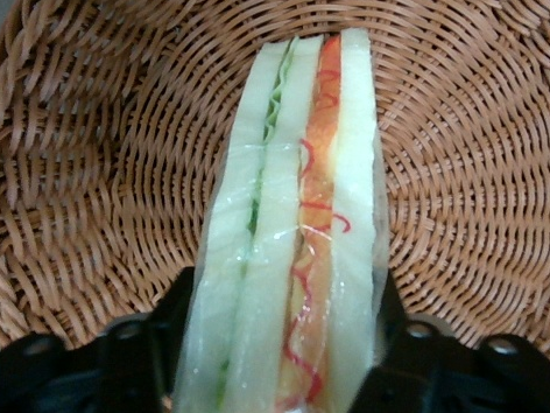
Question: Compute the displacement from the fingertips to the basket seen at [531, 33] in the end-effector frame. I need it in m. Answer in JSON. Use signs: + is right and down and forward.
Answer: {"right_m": 0.10, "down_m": -0.09, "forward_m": 0.05}

